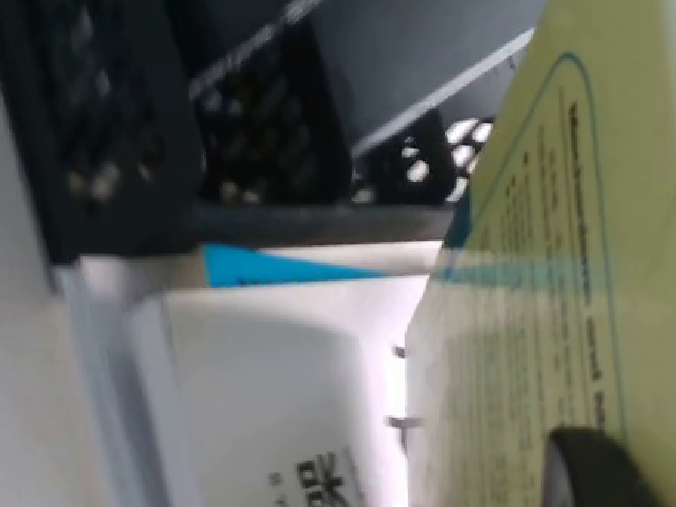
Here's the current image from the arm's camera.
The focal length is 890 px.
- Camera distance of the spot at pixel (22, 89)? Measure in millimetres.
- 382 millimetres
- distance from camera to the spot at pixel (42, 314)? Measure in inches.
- 14.8 inches
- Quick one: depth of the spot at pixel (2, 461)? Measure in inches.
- 13.5 inches
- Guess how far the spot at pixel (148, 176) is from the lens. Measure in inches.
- 13.3 inches
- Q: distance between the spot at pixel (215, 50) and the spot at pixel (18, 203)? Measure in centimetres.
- 11.8 centimetres
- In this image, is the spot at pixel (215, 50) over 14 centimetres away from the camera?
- Yes
